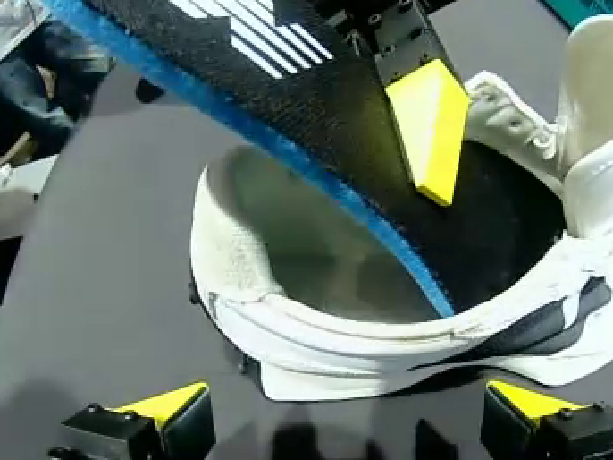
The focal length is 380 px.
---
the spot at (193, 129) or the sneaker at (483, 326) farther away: The spot at (193, 129).
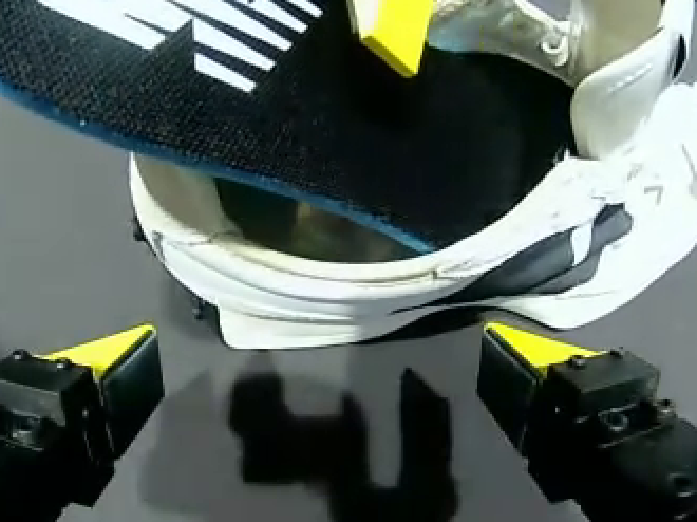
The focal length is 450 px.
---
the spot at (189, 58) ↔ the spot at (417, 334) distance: 17 cm.
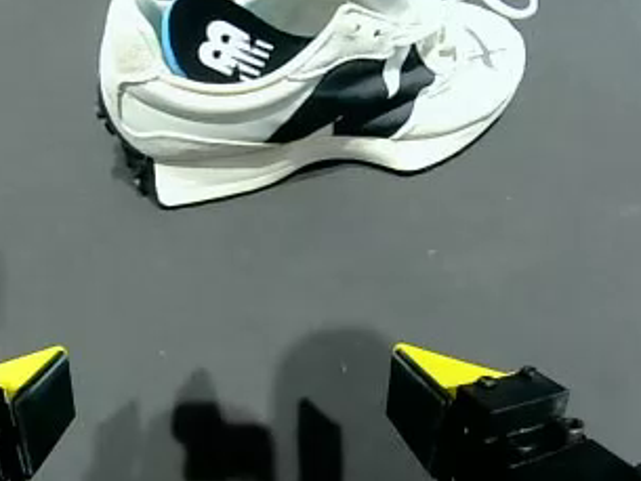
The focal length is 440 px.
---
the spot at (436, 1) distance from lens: 23 cm.
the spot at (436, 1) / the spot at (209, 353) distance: 24 cm.
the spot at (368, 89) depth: 22 cm.
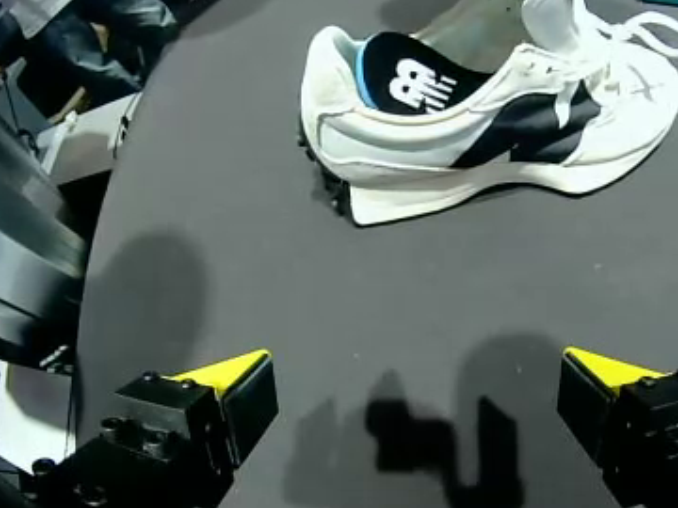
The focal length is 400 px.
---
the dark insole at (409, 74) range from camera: 21 cm.
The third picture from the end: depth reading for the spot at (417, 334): 20 cm.
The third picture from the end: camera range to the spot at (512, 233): 11 cm.
